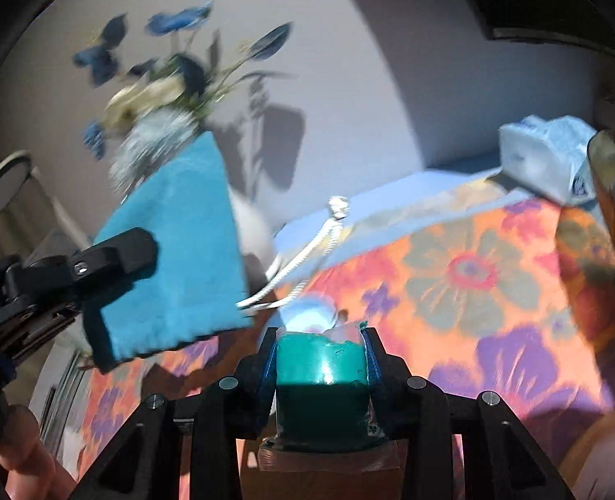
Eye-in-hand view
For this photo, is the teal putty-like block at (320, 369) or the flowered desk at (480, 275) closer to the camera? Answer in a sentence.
Comparing the teal putty-like block at (320, 369) and the flowered desk at (480, 275), the smaller distance from the camera belongs to the teal putty-like block.

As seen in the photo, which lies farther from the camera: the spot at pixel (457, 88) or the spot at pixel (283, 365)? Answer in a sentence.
Seen from the camera, of the spot at pixel (457, 88) and the spot at pixel (283, 365) the further one is the spot at pixel (457, 88).

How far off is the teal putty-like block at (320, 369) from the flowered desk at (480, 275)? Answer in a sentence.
The segment joining the flowered desk at (480, 275) and the teal putty-like block at (320, 369) has a length of 5.2 in.

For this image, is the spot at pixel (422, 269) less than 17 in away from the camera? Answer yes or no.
yes

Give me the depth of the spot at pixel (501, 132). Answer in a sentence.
The spot at pixel (501, 132) appears at a camera distance of 6.8 in.

